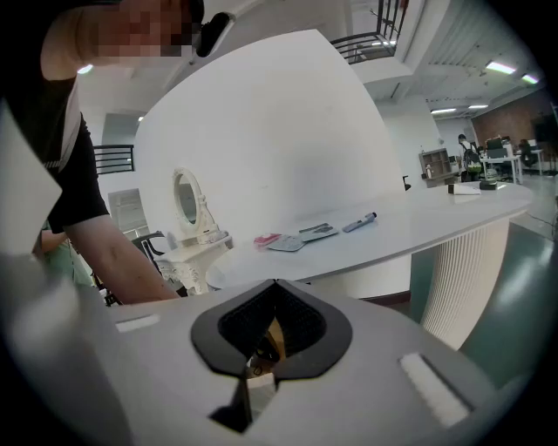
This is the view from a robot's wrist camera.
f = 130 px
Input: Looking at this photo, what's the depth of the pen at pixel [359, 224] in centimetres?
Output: ~34.8 centimetres
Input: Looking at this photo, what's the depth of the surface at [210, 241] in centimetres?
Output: ~96.2 centimetres
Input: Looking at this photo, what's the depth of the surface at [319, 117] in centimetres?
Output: ~60.3 centimetres
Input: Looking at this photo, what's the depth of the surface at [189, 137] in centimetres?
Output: ~103.6 centimetres
